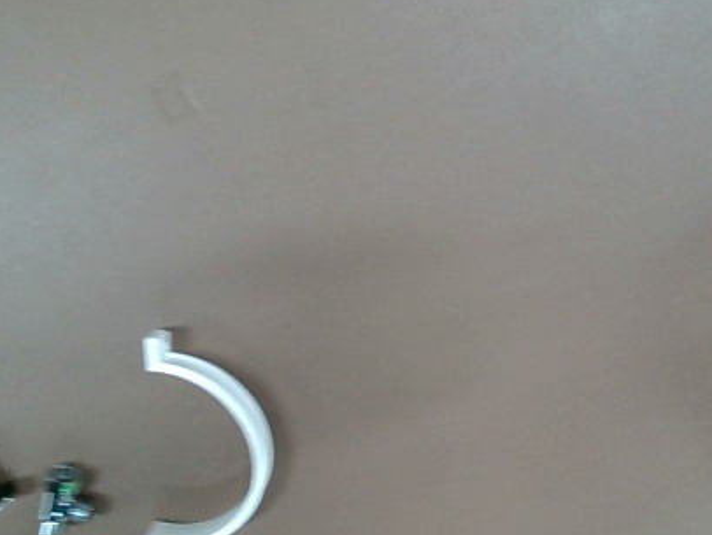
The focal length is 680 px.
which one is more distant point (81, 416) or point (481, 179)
Point (81, 416).
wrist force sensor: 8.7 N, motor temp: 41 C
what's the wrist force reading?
The wrist force sensor reads 8.7 N.
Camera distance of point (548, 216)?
About 18.3 in.
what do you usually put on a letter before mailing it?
A postage stamp
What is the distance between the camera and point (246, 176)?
About 18.9 in.
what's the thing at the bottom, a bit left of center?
It's a white curved piece shaped like a C opening to the left, with a small squared tab at its upper end.
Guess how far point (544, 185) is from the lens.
About 18.1 in.
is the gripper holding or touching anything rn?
I can't see the gripper clearly in this view, and nothing is visibly being held.
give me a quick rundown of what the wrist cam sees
The view is mostly a plain brownish-grey surface with a few faint marks and soft shadows. Everything else is toward the lower left: a white curved part, a small metallic and dark piece with a bit of green, and something dark cut off at the left edge. The image is a little blurry.
